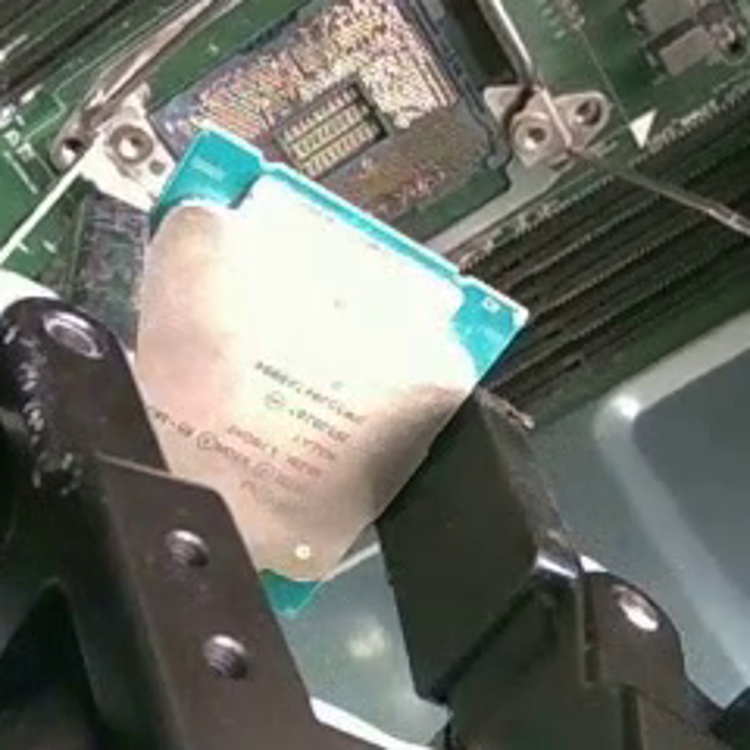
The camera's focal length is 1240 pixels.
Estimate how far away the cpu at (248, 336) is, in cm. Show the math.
True span ≈ 4.2 cm
Endpoints: (145, 254), (414, 468)
Span in the image = √((414 - 145)² + (468 - 254)²) = 344 px
Depth = focal length × true span / span in the image = 1240 × 4.2 / 344 = 15.1 cm
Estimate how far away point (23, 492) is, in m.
0.099
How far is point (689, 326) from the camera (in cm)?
29.2
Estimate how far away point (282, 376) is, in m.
0.145
